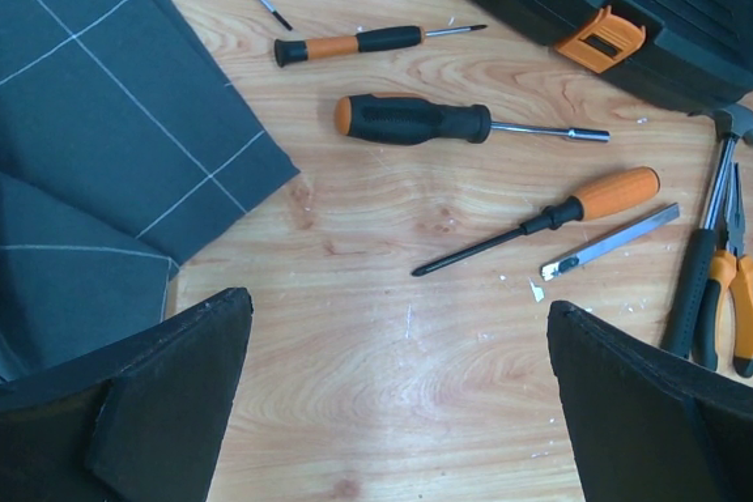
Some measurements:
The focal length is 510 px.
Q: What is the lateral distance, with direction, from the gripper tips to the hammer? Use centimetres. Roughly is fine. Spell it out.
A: right twenty-six centimetres
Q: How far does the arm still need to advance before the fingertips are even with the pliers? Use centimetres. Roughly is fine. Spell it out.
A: fifteen centimetres
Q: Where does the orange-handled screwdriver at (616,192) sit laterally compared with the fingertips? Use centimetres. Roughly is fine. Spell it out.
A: right fourteen centimetres
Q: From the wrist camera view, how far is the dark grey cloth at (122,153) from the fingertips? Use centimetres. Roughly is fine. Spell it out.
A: nineteen centimetres
